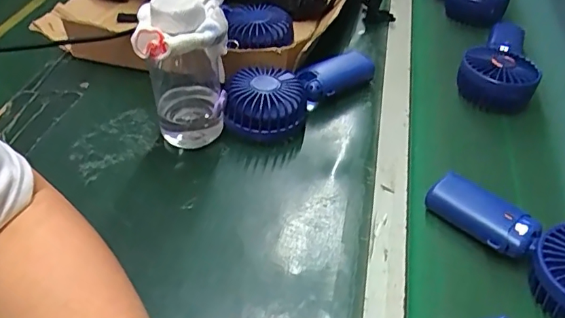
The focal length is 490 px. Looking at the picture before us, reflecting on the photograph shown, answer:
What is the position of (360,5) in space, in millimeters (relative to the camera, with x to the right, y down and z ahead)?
(101, -198, 636)

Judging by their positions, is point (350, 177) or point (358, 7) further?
point (358, 7)

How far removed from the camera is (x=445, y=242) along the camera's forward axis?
0.473 metres

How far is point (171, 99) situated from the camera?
18.91 inches

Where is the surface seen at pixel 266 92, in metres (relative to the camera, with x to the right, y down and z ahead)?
(-0.016, -0.067, 0.491)

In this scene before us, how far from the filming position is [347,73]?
575 millimetres

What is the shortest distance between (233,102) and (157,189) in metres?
0.113

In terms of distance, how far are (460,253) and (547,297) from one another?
0.096m

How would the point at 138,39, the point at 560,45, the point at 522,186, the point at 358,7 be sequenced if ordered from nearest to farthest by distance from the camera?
the point at 138,39
the point at 358,7
the point at 522,186
the point at 560,45

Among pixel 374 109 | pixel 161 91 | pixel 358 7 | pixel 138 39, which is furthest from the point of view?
pixel 358 7

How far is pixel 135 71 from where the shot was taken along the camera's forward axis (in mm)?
565

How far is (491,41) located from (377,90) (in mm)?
188

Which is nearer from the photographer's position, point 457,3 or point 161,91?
point 161,91

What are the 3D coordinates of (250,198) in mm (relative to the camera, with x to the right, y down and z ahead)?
(-30, 36, 453)

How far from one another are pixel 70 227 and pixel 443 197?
309mm

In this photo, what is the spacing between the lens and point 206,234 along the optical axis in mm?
423

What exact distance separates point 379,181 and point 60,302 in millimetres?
301

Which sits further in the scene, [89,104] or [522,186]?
[522,186]

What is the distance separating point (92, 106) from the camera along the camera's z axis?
534mm

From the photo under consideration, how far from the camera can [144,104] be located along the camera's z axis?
1.774 ft

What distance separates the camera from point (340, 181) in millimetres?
471

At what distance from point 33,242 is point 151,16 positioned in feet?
0.658

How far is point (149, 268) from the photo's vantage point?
15.70 inches
